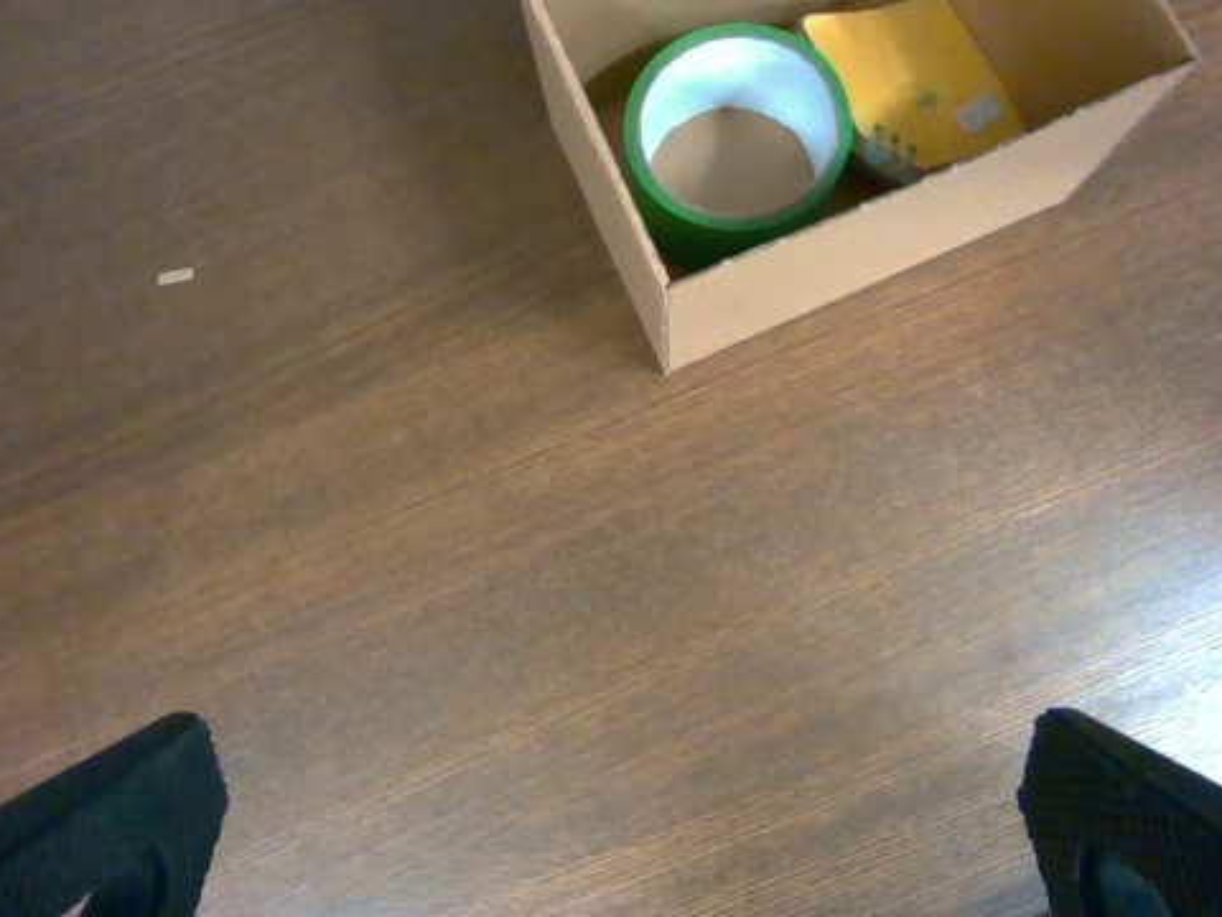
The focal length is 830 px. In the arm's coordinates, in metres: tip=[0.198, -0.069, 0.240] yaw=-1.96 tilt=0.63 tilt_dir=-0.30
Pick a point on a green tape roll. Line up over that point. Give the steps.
Green tape roll: at (742, 64)
Spot straight below the gripper: (671, 647)
Offset right in the picture ≈ 0.030 m
Offset up in the picture ≈ 0.243 m
Picture right, in the arm's axes = (cos(yaw), sin(yaw)) = (cos(-1.96), sin(-1.96)) = (-0.379, -0.925)
Picture up, in the arm's axes = (-sin(yaw), cos(yaw)) = (0.925, -0.379)
Move = offset right * picture right + offset up * picture up = 0.030 * (-0.379, -0.925) + 0.243 * (0.925, -0.379) = (0.213, -0.120) m
New position = tip + move = (0.198, -0.069) + (0.213, -0.120) = (0.411, -0.189) m
Length of the move = sqrt(0.213^2 + (-0.120)^2) = 0.244 m
Lined up before the move (within 0.02 m)? 0.244 >= 0.02, so no
